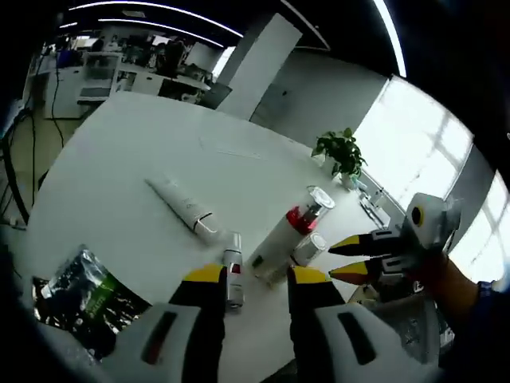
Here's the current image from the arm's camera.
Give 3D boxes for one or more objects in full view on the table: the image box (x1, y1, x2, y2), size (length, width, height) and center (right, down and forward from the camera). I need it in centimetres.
- white squeeze tube: [146, 177, 224, 244], [18.5, 3.4, 3.0], [-12.9, 2.2, 27.3] cm

